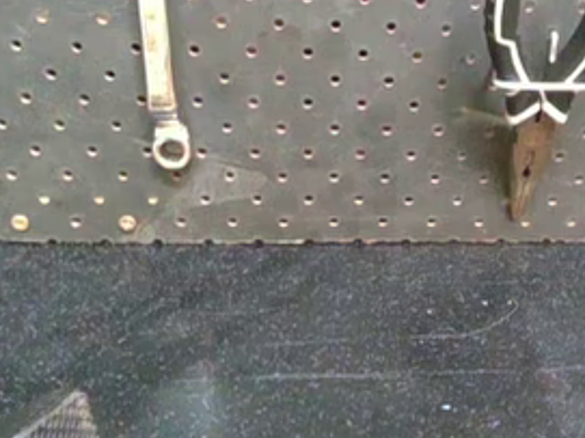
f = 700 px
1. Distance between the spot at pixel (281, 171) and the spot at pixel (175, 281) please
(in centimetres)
About 7.4 cm
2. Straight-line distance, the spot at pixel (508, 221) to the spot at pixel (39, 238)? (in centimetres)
About 24.6 cm
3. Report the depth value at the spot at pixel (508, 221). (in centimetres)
About 37.1 cm
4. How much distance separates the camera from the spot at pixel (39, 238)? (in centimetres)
About 38.9 cm
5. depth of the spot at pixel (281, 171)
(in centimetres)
About 36.3 cm
